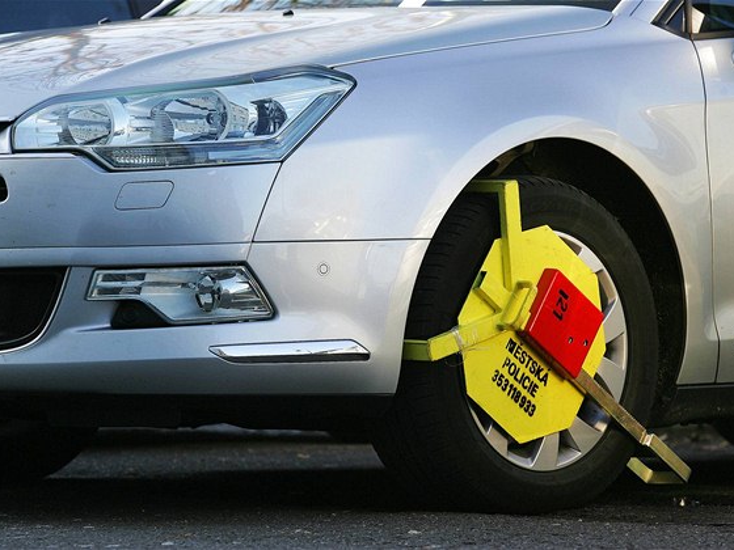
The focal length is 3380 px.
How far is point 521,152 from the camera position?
8122mm

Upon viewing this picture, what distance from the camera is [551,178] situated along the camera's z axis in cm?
840

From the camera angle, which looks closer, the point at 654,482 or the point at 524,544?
the point at 524,544

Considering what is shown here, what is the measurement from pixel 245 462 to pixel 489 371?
527 centimetres

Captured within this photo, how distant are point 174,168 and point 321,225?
13.6 inches

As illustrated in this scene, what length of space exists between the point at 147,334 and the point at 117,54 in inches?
36.5

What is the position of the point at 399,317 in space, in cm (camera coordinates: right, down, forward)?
(7, 9, 753)

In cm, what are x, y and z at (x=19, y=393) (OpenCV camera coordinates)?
(-78, 27, 762)

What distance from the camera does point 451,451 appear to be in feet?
25.5

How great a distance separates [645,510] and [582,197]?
102 cm

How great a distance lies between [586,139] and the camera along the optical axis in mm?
8136

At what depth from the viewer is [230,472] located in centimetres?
1190

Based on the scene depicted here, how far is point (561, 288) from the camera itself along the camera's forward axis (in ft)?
26.5

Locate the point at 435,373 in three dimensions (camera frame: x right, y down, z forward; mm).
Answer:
(157, 226, 7745)

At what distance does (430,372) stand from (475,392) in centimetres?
19

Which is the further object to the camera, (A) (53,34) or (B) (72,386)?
(A) (53,34)

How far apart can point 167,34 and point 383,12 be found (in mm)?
597

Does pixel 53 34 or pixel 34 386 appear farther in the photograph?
pixel 53 34

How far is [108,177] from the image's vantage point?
24.3ft

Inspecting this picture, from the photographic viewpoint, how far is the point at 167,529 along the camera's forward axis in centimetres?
787

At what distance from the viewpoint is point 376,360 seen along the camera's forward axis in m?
7.52
